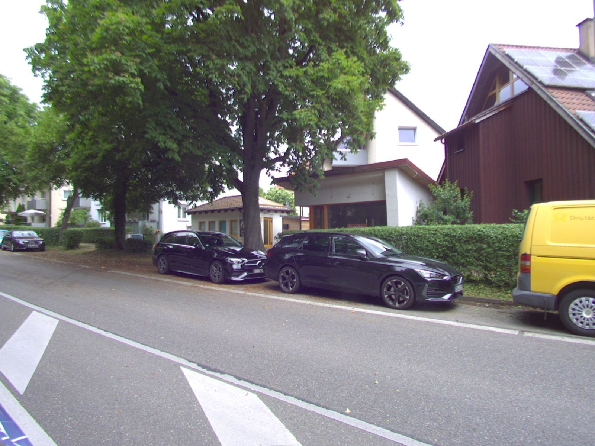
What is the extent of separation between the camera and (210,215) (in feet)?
87.9

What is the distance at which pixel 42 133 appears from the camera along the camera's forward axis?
1740cm

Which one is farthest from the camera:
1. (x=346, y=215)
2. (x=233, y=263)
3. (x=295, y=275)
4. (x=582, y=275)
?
(x=346, y=215)

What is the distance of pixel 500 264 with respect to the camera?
334 inches

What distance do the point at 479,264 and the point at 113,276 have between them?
1029 cm

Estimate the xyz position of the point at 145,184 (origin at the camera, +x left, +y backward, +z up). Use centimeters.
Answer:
(797, -1910, 198)

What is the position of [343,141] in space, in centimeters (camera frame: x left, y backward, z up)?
(-154, -1256, 266)

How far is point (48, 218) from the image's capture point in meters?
46.5

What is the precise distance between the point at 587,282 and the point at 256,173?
33.0 ft

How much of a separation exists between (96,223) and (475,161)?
34.3m

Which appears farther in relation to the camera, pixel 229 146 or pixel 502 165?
pixel 502 165

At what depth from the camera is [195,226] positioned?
27941mm

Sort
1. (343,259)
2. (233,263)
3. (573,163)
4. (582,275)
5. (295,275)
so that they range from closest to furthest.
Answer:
1. (582,275)
2. (343,259)
3. (295,275)
4. (233,263)
5. (573,163)

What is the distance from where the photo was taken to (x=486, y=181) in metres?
15.2

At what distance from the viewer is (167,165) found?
19.3 m

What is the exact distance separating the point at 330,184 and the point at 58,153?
1318 centimetres

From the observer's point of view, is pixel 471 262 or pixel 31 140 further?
pixel 31 140

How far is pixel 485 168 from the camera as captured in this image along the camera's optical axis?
49.8 ft

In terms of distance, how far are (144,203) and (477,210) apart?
17049mm

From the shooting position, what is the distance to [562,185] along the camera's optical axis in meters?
13.1

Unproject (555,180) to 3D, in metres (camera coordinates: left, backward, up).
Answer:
(-8.96, -13.28, 1.45)

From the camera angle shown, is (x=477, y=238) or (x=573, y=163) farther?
(x=573, y=163)

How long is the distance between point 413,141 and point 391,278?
85.5ft
